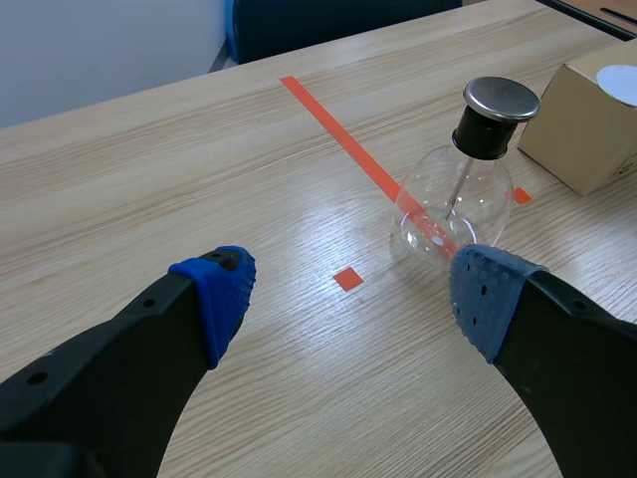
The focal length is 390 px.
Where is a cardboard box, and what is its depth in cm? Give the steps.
Position in the image: (580, 136)
Edges: (577, 59), (577, 191)
Span in pixels = 191 - 59 = 132 px
Actual span: about 13.2 cm
Depth = focal length * actual span / span in pixels = 390 * 13.2 / 132 = 39.0 cm
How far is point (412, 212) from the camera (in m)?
0.326
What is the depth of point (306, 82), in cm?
53.7
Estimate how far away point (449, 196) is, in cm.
30.2
